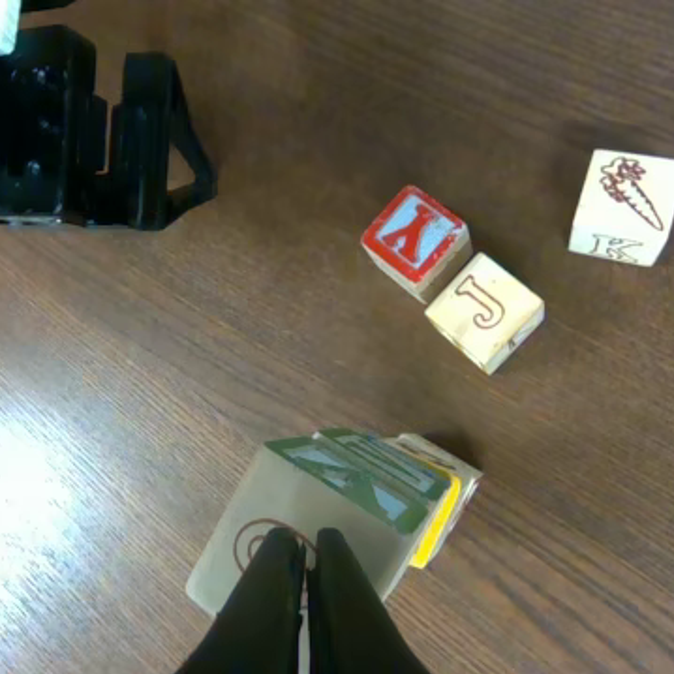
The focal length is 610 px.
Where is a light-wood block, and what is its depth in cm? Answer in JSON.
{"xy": [485, 312], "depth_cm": 21.7}
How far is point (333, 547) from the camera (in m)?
0.084
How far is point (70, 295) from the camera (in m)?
0.320
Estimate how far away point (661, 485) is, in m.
0.215
